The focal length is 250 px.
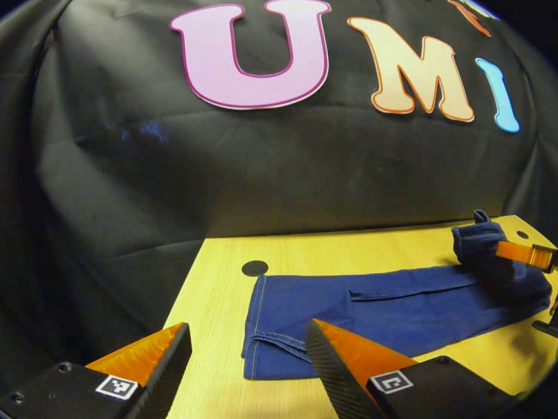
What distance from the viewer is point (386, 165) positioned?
497mm

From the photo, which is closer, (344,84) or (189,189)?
(344,84)

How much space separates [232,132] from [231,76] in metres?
0.128

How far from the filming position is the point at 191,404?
180 mm

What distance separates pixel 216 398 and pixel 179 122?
0.521m

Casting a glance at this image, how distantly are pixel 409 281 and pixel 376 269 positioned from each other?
0.077 metres

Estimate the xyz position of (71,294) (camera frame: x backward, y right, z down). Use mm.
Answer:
(-434, -559, 258)

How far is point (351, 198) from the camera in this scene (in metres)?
0.532

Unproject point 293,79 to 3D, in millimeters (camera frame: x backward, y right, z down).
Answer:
(-396, 36, -278)

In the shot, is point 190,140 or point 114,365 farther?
point 190,140

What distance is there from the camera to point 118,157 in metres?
0.431

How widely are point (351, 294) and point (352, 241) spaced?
0.206 metres

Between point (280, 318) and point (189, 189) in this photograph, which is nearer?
point (280, 318)

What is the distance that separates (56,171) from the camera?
39.4cm

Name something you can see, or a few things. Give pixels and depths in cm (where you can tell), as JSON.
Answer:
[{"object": "cuffs", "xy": [277, 341], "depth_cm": 28.2}, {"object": "yellow desk", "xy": [232, 417]}, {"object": "jeans", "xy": [390, 309], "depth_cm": 32.6}]

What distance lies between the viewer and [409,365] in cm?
7.6

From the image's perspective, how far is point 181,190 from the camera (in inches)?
19.32

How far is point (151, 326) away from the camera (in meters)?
0.606
